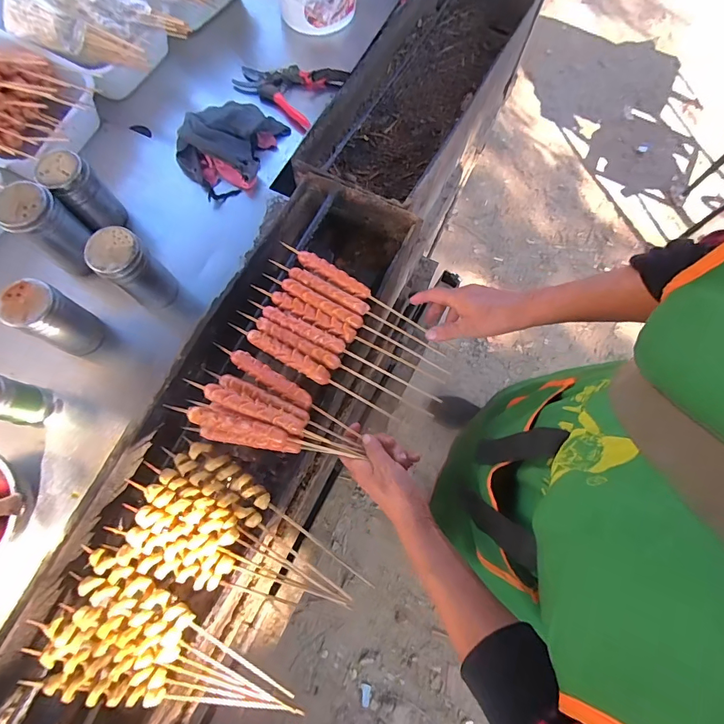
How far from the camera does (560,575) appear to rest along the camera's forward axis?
26.3cm

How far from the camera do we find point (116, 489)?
52.0cm

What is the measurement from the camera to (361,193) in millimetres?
598

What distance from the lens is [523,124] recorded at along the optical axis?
1603 millimetres

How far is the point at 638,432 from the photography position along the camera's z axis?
257mm

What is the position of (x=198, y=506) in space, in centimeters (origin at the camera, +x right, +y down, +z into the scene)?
(-19.1, 17.0, 47.7)

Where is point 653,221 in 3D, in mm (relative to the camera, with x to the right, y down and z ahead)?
(1060, -512, 1480)

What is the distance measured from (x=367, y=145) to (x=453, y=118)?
0.168m

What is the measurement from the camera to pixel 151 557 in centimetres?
46.5

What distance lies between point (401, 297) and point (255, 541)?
1.637 feet

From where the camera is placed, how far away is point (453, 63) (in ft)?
2.511

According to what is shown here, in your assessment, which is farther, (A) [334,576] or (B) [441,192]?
(A) [334,576]

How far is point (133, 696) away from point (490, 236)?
150.5 cm

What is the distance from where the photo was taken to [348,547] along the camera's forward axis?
1.192 m

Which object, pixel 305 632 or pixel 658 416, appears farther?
pixel 305 632

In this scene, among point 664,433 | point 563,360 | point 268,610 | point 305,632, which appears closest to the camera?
point 664,433

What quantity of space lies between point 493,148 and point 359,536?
4.836 feet

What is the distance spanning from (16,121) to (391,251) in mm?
564

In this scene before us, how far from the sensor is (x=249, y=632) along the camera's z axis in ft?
2.200

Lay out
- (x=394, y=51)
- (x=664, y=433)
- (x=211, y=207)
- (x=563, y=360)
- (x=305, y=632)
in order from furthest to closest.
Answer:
(x=563, y=360) > (x=305, y=632) > (x=394, y=51) > (x=211, y=207) > (x=664, y=433)

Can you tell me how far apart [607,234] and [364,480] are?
146.0 centimetres

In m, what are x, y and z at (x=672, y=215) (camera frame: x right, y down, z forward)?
(1.124, -0.529, 1.472)

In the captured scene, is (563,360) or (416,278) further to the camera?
(563,360)
